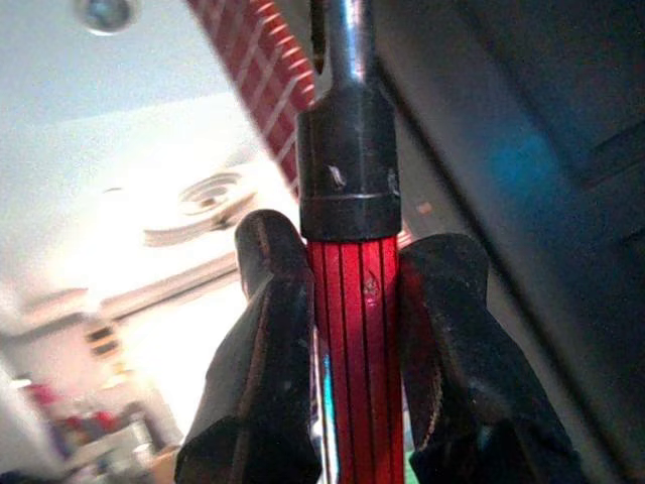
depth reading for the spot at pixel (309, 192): 3.4 inches
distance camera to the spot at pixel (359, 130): 3.2 inches
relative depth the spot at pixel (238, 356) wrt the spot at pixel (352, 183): -0.8 inches
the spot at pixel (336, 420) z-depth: 3.7 inches
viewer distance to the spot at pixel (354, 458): 3.7 inches
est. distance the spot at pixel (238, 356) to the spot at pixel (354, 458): 1.9 inches
